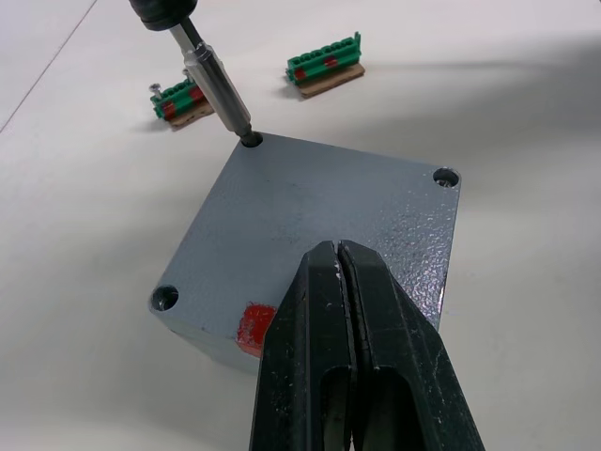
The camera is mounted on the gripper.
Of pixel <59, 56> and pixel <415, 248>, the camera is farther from pixel <59, 56>.
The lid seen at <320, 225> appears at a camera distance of 11.0 cm.
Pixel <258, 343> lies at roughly 8.9 cm from the camera.
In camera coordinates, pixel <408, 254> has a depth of 10.2 cm.
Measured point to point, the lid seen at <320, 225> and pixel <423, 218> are 3.0 cm apart.
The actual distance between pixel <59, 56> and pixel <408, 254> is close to 27.9 cm.
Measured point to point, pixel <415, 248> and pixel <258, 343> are 5.0 cm apart.
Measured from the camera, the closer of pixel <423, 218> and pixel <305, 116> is pixel <423, 218>.
